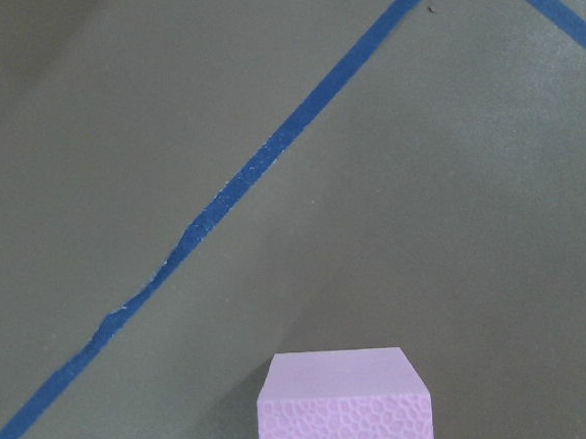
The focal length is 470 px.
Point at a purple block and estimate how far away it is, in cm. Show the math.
Pixel: (360, 400)
Edges: (258, 402), (430, 402)
Span in the image = 430 - 258 = 172 px
Real span ≈ 5.3 cm
Depth = focal length × real span / span in the image = 470 × 5.3 / 172 = 14.5 cm
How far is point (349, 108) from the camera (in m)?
0.22
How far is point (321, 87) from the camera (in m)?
0.22
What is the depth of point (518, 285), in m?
0.22
